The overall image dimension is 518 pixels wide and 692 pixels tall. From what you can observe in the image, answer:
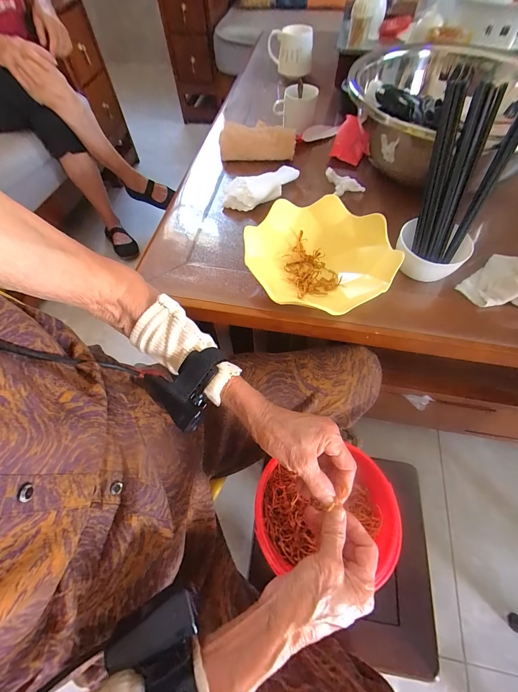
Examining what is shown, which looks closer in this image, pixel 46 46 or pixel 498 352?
pixel 498 352

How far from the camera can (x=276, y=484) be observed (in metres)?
0.41

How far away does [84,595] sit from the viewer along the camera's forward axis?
239 mm

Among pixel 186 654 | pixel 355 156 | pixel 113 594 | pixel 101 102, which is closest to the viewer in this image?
pixel 186 654

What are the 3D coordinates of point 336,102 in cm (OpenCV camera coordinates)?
(21.2, -66.5, 77.8)

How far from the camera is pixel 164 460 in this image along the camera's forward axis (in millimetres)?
312

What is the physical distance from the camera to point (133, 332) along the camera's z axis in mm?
310

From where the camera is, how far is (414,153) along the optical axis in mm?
480

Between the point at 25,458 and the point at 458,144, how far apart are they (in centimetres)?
59.1

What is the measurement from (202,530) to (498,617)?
27.26 inches

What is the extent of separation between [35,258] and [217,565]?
38.3 centimetres

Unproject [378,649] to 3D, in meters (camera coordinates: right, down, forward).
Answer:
(0.164, 0.415, 0.389)

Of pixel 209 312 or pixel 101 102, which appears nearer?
pixel 209 312

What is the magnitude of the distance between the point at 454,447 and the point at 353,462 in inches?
25.29

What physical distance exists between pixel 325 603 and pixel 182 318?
0.926 feet

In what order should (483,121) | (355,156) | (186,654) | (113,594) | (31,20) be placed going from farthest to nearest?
(31,20), (355,156), (483,121), (113,594), (186,654)

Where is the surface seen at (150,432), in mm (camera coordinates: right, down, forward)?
(-118, 94, 310)

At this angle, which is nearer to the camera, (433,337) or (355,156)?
(433,337)

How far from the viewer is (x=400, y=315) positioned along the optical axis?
42.1cm

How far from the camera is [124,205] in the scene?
4.655 ft

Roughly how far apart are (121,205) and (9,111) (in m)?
0.61

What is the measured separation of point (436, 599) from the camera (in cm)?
59.9

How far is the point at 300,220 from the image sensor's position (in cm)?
43.8
